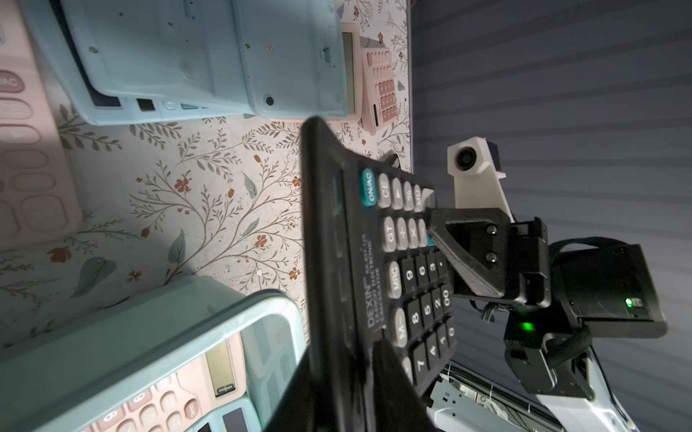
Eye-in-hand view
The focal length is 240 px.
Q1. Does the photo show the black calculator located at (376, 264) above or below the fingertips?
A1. above

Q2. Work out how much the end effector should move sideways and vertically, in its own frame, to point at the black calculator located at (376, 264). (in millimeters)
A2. 13mm to the right / 23mm up

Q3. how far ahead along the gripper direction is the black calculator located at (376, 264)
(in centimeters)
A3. around 2.2cm

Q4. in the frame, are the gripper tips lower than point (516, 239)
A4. yes

